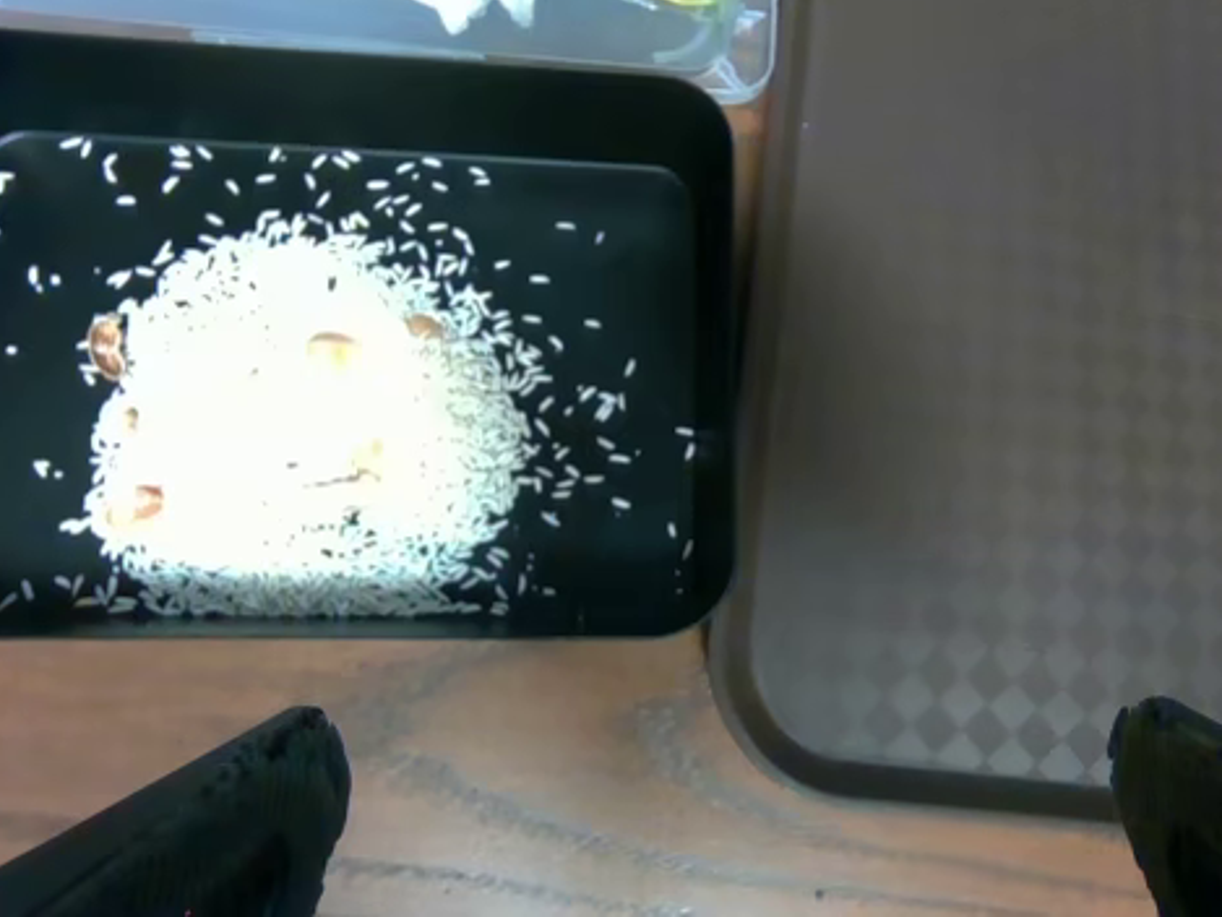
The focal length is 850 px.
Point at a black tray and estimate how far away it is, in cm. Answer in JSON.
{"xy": [597, 147], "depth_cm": 31.5}
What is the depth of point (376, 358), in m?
0.29
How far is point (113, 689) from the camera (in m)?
0.26
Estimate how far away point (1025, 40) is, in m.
0.36
